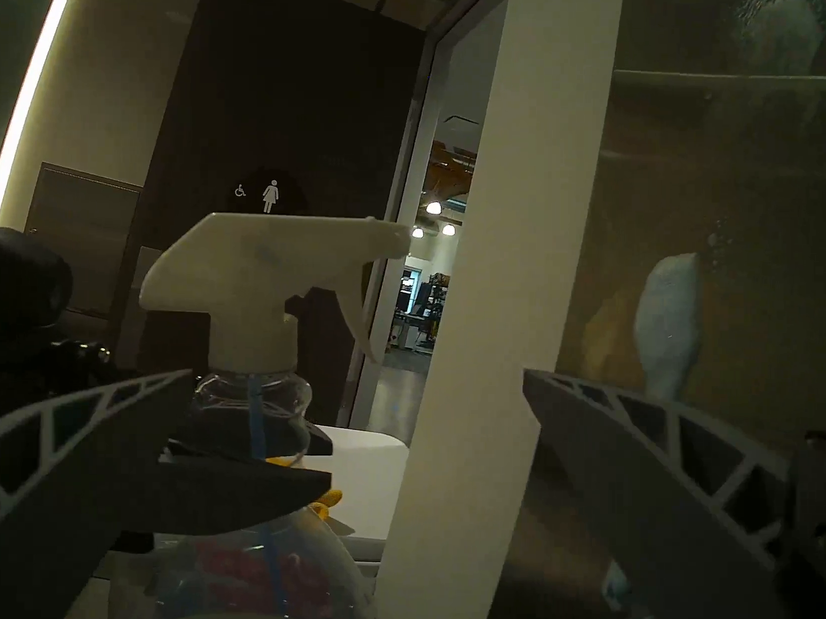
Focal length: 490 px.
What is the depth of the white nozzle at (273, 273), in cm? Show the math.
Physical span: about 5.8 cm
Edges: (270, 374), (276, 215)
Span in the image = sqrt((276 - 270)^2 + (374 - 215)^2) = 159 px
Depth = focal length * physical span / span in the image = 490 * 5.8 / 159 = 17.9 cm
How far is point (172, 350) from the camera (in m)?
1.74
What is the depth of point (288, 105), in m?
1.84
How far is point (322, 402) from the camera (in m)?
1.89
